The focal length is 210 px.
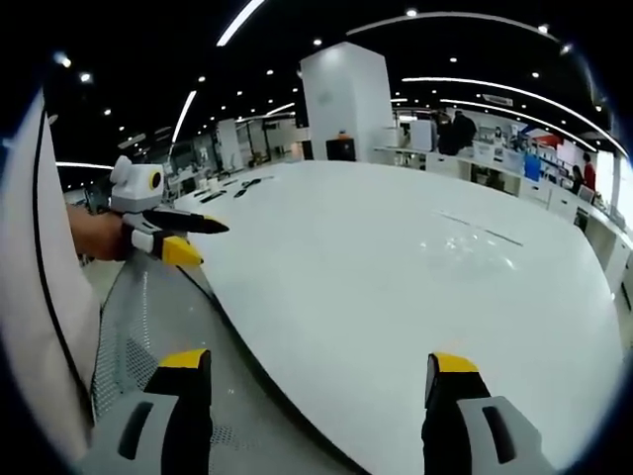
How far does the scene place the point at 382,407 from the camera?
0.165m

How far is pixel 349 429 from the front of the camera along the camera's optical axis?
150 millimetres

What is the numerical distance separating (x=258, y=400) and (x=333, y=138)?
11.210 ft

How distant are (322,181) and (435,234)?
2.119 feet

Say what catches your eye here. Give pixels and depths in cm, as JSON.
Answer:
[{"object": "bag", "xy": [475, 243], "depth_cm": 38.3}, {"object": "white pillar", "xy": [342, 100], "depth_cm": 246.0}, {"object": "table", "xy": [346, 257], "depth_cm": 39.9}]

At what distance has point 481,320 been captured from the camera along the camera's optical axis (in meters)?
0.224

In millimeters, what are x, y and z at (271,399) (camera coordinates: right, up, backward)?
(-51, -161, -191)

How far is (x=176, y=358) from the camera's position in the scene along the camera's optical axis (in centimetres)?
7.7

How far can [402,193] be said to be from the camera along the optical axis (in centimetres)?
70.4

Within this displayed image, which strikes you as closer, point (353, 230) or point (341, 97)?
point (353, 230)

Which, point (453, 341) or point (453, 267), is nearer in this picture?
point (453, 341)

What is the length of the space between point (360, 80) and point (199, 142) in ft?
18.080

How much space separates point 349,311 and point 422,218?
0.379 meters

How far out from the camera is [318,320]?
280 mm

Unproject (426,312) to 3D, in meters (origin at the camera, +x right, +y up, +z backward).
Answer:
(0.156, -0.080, -0.262)

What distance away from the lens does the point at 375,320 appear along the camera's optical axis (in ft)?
0.876

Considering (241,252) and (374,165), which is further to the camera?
(374,165)

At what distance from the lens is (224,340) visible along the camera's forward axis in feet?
0.844
